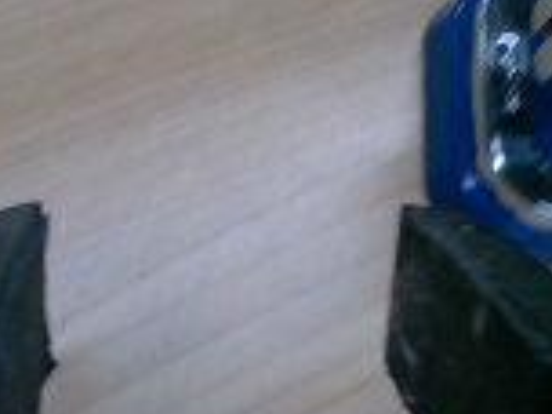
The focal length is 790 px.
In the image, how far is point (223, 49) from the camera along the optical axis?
6.33 inches

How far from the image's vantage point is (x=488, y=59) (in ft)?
0.504

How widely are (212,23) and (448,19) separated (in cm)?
4.6

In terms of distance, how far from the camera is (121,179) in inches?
5.74

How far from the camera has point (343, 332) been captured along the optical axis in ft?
0.474

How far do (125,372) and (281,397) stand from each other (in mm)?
28

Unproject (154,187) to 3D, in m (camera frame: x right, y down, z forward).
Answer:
(-0.023, -0.004, 0.147)

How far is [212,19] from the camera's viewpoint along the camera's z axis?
16.3cm

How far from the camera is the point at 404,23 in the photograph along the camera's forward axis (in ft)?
0.562

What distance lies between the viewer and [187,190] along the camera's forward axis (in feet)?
0.486

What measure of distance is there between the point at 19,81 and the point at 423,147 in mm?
79

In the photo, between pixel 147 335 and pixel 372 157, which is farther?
pixel 372 157

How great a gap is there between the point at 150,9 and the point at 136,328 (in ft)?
0.217

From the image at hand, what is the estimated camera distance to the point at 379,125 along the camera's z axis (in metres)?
0.161

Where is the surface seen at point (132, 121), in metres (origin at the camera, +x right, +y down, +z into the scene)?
(-0.028, -0.016, 0.151)

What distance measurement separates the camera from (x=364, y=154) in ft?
0.520

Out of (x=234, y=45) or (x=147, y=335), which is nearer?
(x=147, y=335)

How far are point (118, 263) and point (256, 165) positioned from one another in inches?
1.30

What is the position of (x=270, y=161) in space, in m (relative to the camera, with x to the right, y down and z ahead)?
(-0.002, -0.009, 0.154)

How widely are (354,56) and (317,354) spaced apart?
62 mm
